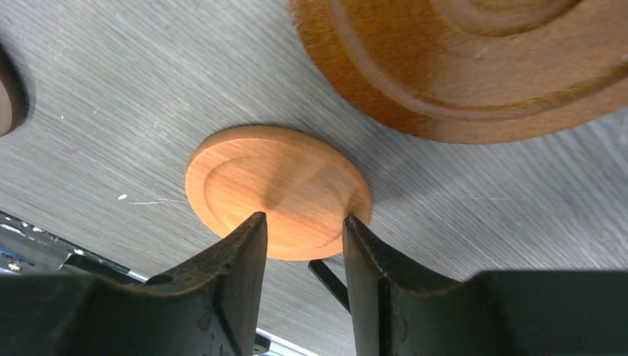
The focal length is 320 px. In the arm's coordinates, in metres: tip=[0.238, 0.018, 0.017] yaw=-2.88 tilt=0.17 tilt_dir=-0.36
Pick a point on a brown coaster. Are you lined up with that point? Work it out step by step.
Brown coaster: at (474, 59)
Where the gripper would land: (305, 212)
Offset right in the picture ~ 0.048 m
Offset up in the picture ~ 0.080 m
Picture right, in the arm's axes = (cos(yaw), sin(yaw)) = (cos(-2.88), sin(-2.88)) = (-0.966, -0.259)
Picture up, in the arm's axes = (-sin(yaw), cos(yaw)) = (0.259, -0.966)
Move = offset right * picture right + offset up * picture up = 0.048 * (-0.966, -0.259) + 0.080 * (0.259, -0.966) = (-0.026, -0.090) m
New position = tip + move = (0.238, 0.018) + (-0.026, -0.090) = (0.212, -0.072) m
Distance to move = sqrt((-0.026)**2 + (-0.090)**2) = 0.094 m
Lined up (within 0.02 m)? 0.094 >= 0.02, so no
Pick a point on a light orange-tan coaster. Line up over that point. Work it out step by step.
Light orange-tan coaster: at (278, 185)
Where the gripper would land: (305, 212)
Offset right in the picture ~ -0.012 m
Offset up in the picture ~ 0.017 m
Picture right, in the arm's axes = (cos(yaw), sin(yaw)) = (cos(-2.88), sin(-2.88)) = (-0.966, -0.259)
Picture up, in the arm's axes = (-sin(yaw), cos(yaw)) = (0.259, -0.966)
Move = offset right * picture right + offset up * picture up = -0.012 * (-0.966, -0.259) + 0.017 * (0.259, -0.966) = (0.016, -0.013) m
New position = tip + move = (0.238, 0.018) + (0.016, -0.013) = (0.254, 0.005) m
Distance to move = sqrt(0.016**2 + (-0.013)**2) = 0.021 m
Already lined up (within 0.02 m)? 0.021 >= 0.02, so no
